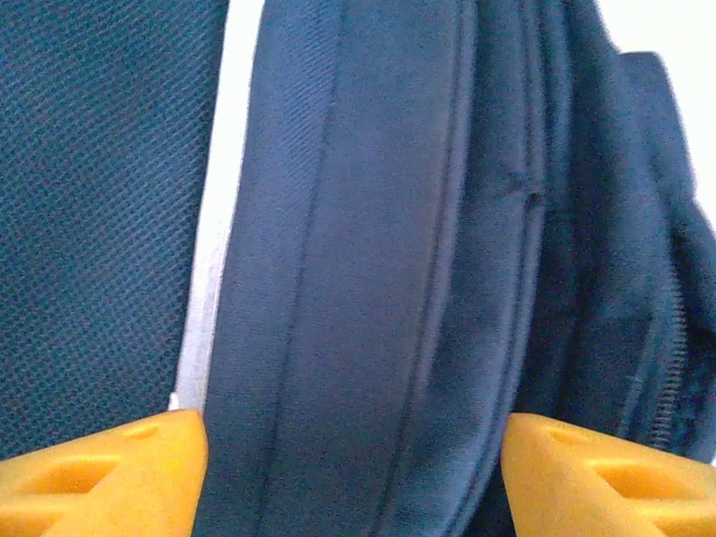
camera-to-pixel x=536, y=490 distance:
8.0 centimetres
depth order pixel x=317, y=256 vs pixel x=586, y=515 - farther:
pixel x=317, y=256
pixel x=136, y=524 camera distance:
6.7 centimetres
